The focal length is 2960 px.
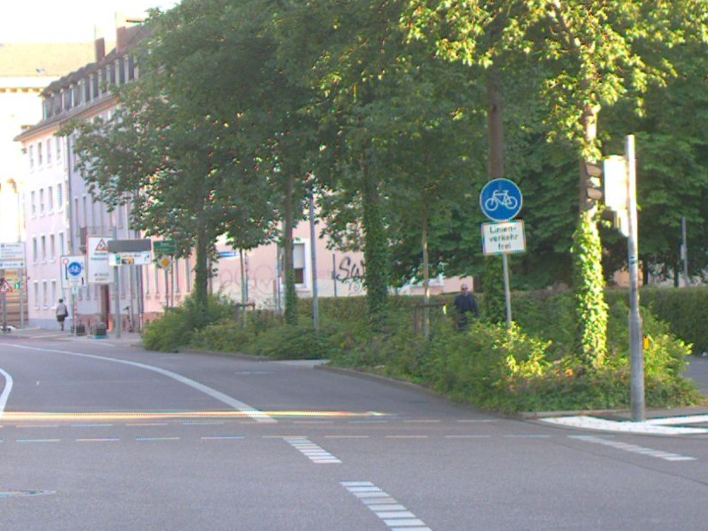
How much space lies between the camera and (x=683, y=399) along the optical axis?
36987 millimetres

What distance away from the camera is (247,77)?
59.3 m

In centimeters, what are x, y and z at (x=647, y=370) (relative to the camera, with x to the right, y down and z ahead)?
(367, 131, 3728)

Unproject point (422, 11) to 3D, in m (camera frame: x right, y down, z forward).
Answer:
(0.89, -3.29, 38.83)

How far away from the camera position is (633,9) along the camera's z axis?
120 ft

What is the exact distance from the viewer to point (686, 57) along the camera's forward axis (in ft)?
127

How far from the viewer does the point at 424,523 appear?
19.5m

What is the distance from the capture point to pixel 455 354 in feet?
163

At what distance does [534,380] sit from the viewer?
39.4 m

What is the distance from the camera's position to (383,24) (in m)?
43.9

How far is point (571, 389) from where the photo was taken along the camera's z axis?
37.2 metres
